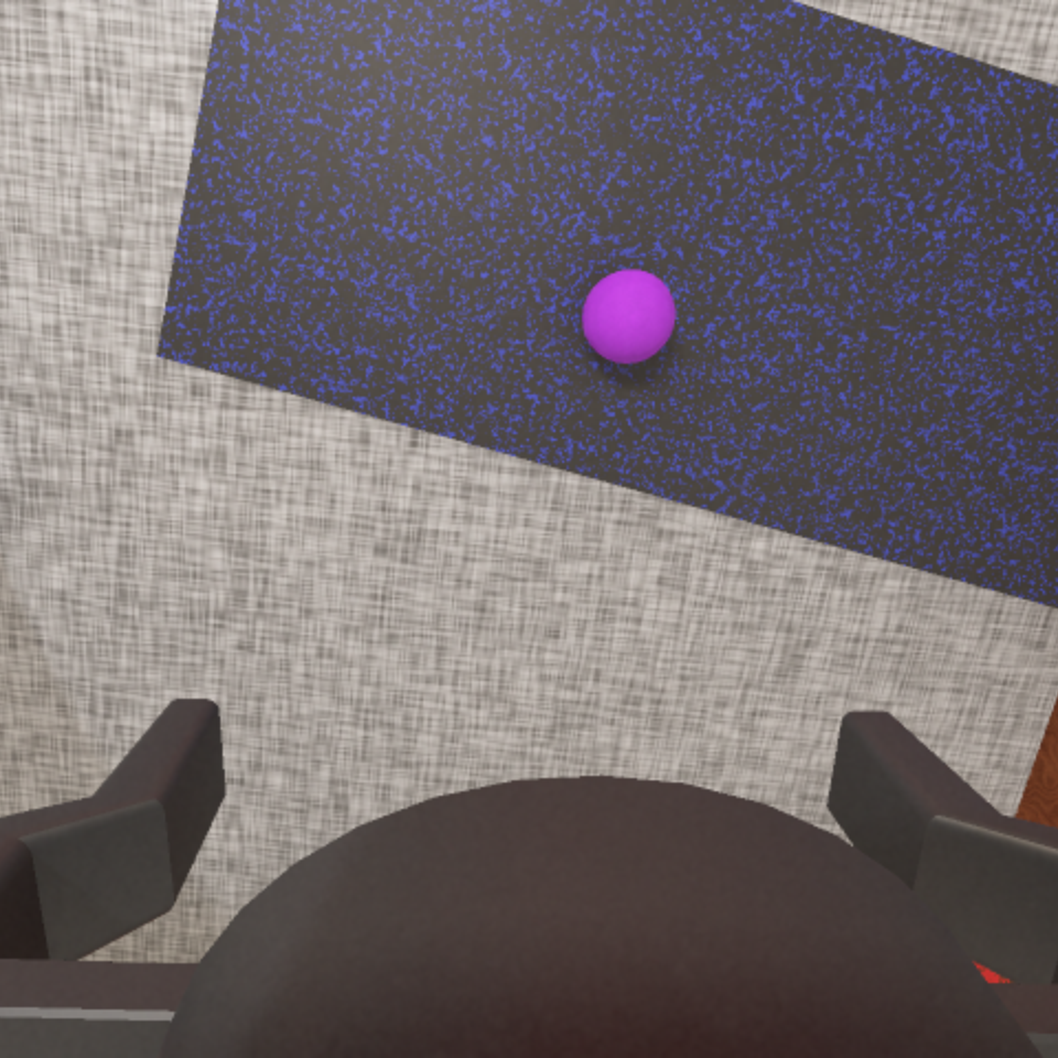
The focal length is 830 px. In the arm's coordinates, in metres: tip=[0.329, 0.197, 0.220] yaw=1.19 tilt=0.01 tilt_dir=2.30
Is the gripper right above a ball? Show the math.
Ball: pixel (629, 316)
Spot straight below the gripper: (478, 413)
Error right in the picture ≈ 0.065 m
Error up in the picture ≈ 0.051 m
Picture right, in the arm's axes = (cos(yaw), sin(yaw)) = (cos(1.19), sin(1.19)) = (0.372, 0.928)
Picture up, in the arm's axes = (-sin(yaw), cos(yaw)) = (-0.928, 0.372)
Move = error right × picture right + error up × picture up = 0.065 × (0.372, 0.928) + 0.051 × (-0.928, 0.372) = (-0.023, 0.079) m
Goal = tip + move = (0.329, 0.197) + (-0.023, 0.079) = (0.306, 0.276) m
Distance to move = √((-0.023)² + 0.079²) = 0.082 m
Lined up (within 0.02 m)? 0.082 ≥ 0.02, so no
